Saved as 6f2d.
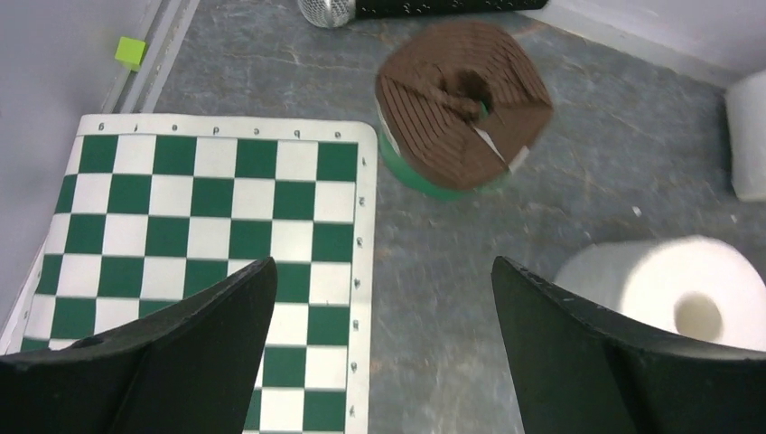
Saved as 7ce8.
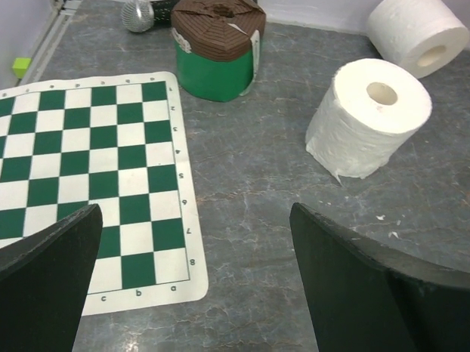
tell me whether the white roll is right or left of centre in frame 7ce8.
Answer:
Right.
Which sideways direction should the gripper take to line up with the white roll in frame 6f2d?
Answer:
Right.
